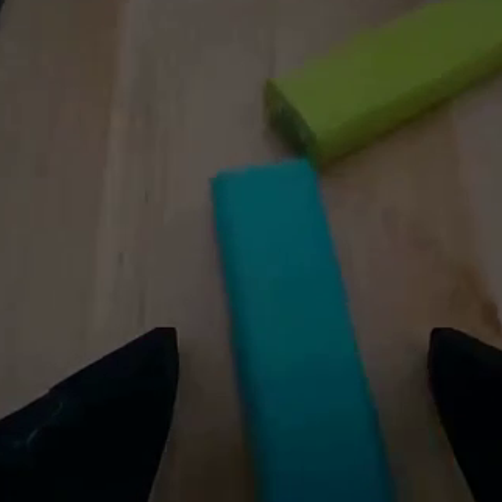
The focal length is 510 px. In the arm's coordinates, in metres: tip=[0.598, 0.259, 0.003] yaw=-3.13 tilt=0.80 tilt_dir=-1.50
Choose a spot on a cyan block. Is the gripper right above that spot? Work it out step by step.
Cyan block: at (300, 345)
Spot straight below the gripper: (307, 346)
Gap right in the picture ≈ -0.002 m
Gap up in the picture ≈ -0.003 m
Picture right, in the arm's axes = (cos(yaw), sin(yaw)) = (cos(-3.13), sin(-3.13)) = (-1.000, -0.012)
Picture up, in the arm's axes = (-sin(yaw), cos(yaw)) = (0.012, -1.000)
Move = gap right * picture right + gap up * picture up = -0.002 * (-1.000, -0.012) + (-0.003) * (0.012, -1.000) = (0.002, 0.003) m
New position = tip + move = (0.598, 0.259) + (0.002, 0.003) = (0.600, 0.262) m
Distance to move = sqrt(0.002^2 + 0.003^2) = 0.004 m
Lined up (within 0.02 m)? 0.004 < 0.02, so yes
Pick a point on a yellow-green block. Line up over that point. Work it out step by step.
Yellow-green block: at (409, 66)
Spot straight below the gripper: (307, 346)
Gap right in the picture ≈ 0.028 m
Gap up in the picture ≈ 0.070 m
Picture right, in the arm's axes = (cos(yaw), sin(yaw)) = (cos(-3.13), sin(-3.13)) = (-1.000, -0.012)
Picture up, in the arm's axes = (-sin(yaw), cos(yaw)) = (0.012, -1.000)
Move = gap right * picture right + gap up * picture up = 0.028 * (-1.000, -0.012) + 0.070 * (0.012, -1.000) = (-0.027, -0.070) m
New position = tip + move = (0.598, 0.259) + (-0.027, -0.070) = (0.571, 0.189) m
Distance to move = sqrt((-0.027)^2 + (-0.070)^2) = 0.075 m
Lined up before the move (within 0.02 m)? 0.075 >= 0.02, so no
